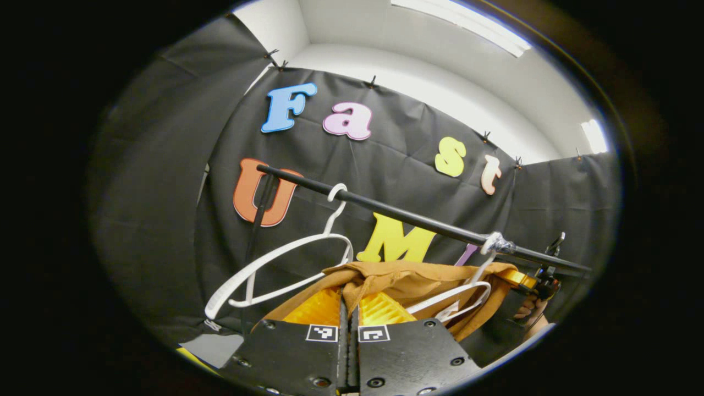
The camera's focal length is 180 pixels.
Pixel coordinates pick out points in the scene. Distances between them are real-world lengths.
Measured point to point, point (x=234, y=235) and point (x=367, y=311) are 30 in apart.
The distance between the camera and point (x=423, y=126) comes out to 27 in.
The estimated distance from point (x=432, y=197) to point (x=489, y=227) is 16 in.
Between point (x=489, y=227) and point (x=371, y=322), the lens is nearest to point (x=371, y=322).
